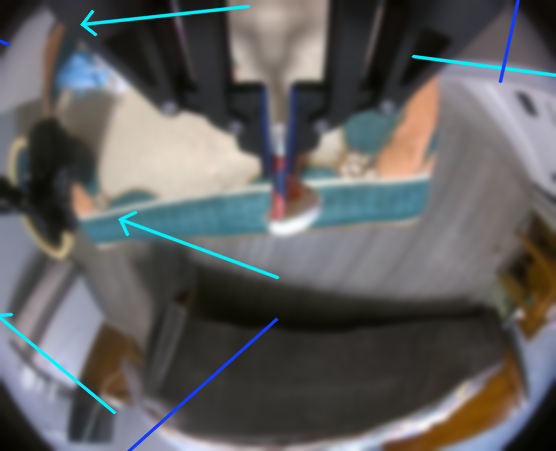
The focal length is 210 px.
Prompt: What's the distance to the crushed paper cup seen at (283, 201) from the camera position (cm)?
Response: 12.3 cm.

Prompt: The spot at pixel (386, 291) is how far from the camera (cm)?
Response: 66.3 cm.

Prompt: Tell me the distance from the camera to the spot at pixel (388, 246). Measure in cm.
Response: 55.6 cm.

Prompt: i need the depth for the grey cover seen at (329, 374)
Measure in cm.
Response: 48.0 cm.

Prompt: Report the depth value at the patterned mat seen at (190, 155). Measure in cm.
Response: 20.0 cm.

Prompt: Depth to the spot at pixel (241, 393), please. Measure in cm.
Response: 38.8 cm.

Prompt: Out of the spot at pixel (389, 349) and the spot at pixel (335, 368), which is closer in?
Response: The spot at pixel (335, 368).

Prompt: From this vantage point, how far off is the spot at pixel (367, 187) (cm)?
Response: 20.7 cm.

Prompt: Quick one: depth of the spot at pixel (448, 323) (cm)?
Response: 71.8 cm.

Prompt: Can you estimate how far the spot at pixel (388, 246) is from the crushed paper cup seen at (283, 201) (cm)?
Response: 54.1 cm.

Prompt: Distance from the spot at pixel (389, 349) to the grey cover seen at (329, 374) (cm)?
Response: 26.6 cm.

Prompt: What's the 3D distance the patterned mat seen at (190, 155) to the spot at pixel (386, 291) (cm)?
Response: 73.4 cm.

